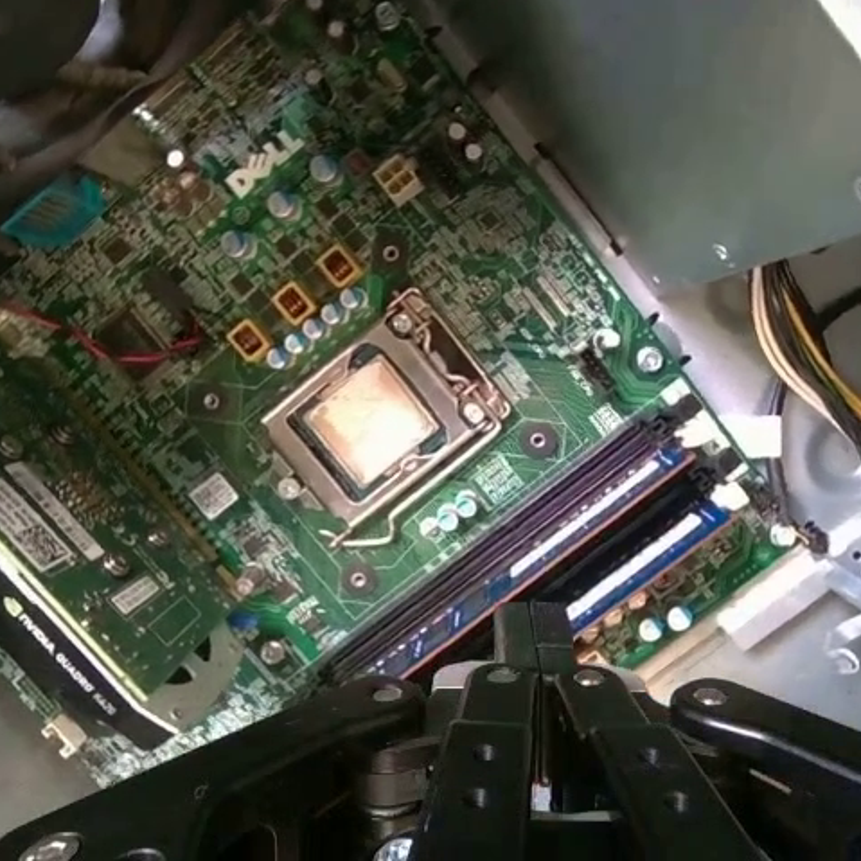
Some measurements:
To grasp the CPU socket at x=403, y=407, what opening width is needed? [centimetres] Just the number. 6.7
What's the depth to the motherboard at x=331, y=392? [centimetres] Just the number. 22.3
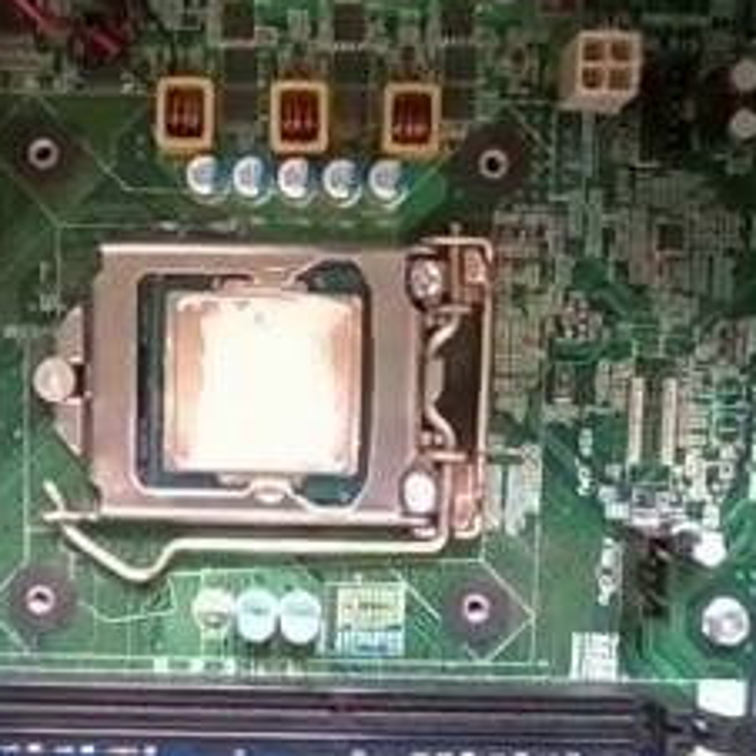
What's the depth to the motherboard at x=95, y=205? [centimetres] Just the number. 22.0
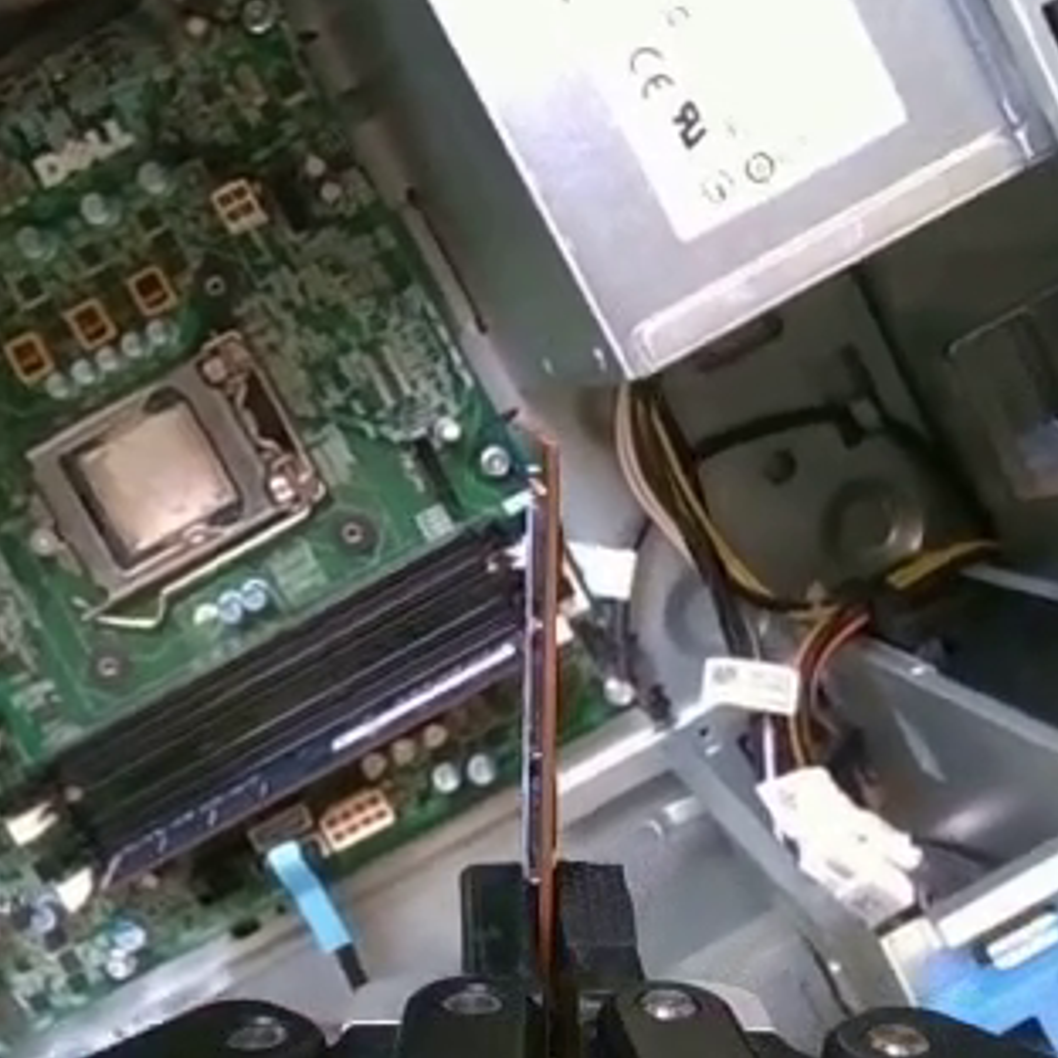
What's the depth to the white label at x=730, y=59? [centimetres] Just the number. 21.6
